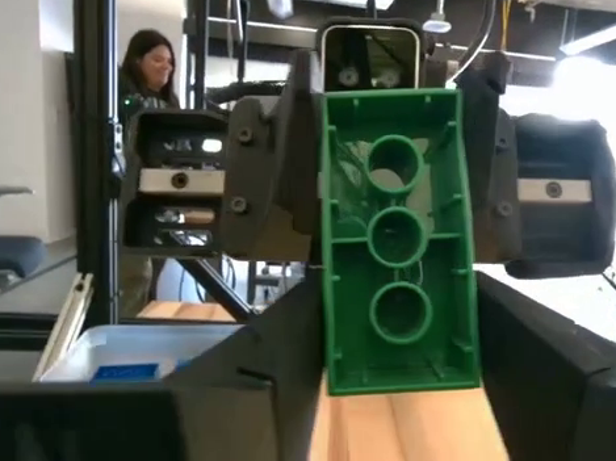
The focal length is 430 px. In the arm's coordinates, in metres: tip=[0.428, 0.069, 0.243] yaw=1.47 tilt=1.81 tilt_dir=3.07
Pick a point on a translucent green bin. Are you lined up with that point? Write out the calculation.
Translucent green bin: pixel (402, 348)
Going straight down, the gripper lands at: (407, 294)
Offset right in the image ~ -0.001 m
Offset up in the image ~ -0.015 m
Image right, in the arm's axes = (cos(yaw), sin(yaw)) = (cos(1.47), sin(1.47)) = (0.101, 0.995)
Image up, in the arm's axes = (-sin(yaw), cos(yaw)) = (-0.995, 0.101)
Move = offset right * image right + offset up * image up = -0.001 * (0.101, 0.995) + (-0.015) * (-0.995, 0.101) = (0.015, -0.003) m
Goal = tip + move = (0.428, 0.069) + (0.015, -0.003) = (0.443, 0.066) m
Distance to move = sqrt(0.015**2 + (-0.003)**2) = 0.015 m
Lined up (within 0.02 m)? 0.015 < 0.02, so yes
